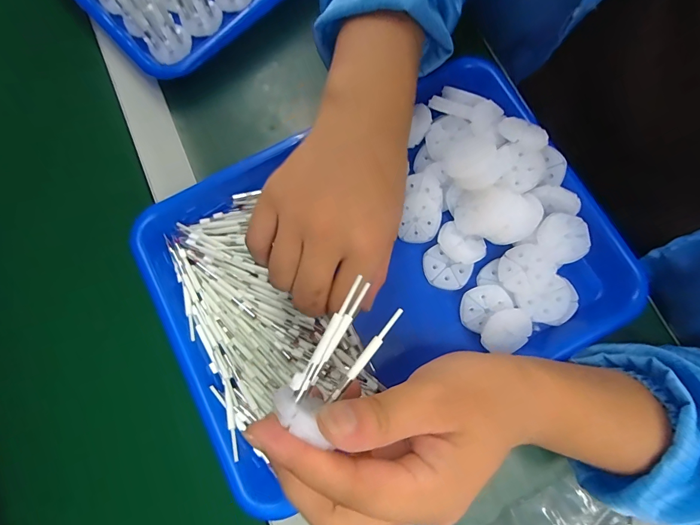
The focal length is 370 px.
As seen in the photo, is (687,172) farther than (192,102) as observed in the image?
No

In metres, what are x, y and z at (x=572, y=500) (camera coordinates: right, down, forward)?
(0.156, 0.169, 0.249)

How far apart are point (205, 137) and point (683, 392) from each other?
0.387 m

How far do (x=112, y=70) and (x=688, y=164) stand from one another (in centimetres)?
52.3

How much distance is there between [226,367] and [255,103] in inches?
9.42

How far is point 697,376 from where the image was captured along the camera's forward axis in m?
0.201

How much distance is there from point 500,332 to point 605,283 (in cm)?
8.7

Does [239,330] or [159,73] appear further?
[159,73]

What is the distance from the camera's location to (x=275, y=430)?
15.3cm

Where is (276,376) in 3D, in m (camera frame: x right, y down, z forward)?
(-0.054, 0.084, 0.262)

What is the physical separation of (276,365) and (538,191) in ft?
0.774

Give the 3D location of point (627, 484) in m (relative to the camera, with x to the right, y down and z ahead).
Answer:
(0.155, 0.124, 0.198)

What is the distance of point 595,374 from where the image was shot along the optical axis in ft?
0.728

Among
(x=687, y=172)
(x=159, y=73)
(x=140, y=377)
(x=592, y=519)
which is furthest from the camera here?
(x=140, y=377)

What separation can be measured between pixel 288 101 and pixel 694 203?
0.340m

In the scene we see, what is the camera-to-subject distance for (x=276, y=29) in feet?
1.222

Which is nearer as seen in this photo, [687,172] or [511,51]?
[687,172]

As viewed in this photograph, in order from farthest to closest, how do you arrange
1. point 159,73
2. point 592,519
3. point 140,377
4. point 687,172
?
point 140,377 > point 159,73 > point 687,172 > point 592,519

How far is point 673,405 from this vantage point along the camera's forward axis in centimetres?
20.1

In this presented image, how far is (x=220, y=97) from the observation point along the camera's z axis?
350mm

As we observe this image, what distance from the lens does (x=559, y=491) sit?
0.254 meters

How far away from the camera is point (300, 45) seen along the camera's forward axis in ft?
1.203

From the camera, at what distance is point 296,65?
1.175 ft
